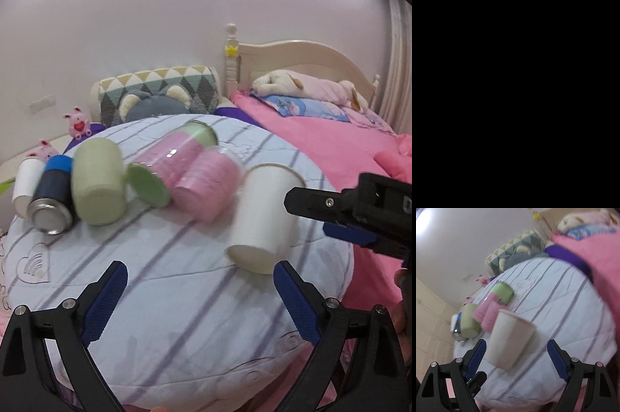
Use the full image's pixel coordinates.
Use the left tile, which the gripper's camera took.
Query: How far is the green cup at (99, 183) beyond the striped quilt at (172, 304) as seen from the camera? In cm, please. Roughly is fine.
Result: 3
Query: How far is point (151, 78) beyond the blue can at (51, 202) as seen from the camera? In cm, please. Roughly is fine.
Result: 70
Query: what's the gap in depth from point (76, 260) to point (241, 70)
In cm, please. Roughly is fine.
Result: 85
